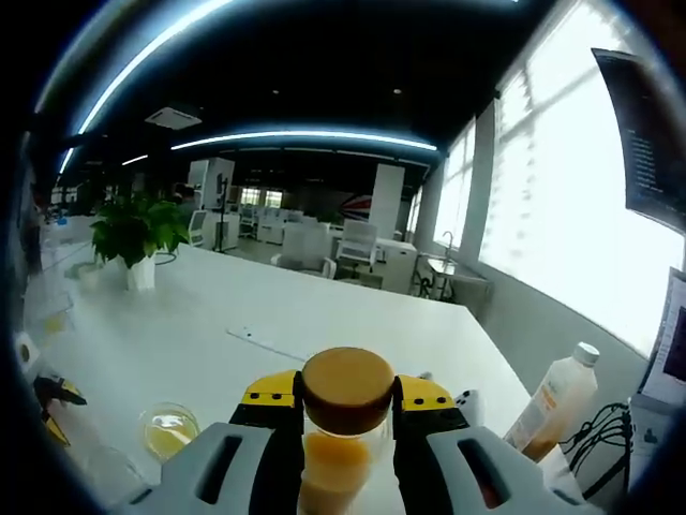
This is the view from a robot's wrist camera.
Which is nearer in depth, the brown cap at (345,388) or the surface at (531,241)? brown cap at (345,388)
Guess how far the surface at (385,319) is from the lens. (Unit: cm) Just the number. 70.6
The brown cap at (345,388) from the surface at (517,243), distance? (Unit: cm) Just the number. 158.9
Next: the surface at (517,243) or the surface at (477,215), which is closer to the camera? surface at (517,243)
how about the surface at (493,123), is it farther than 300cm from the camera No.
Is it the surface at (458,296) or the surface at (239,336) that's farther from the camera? surface at (458,296)
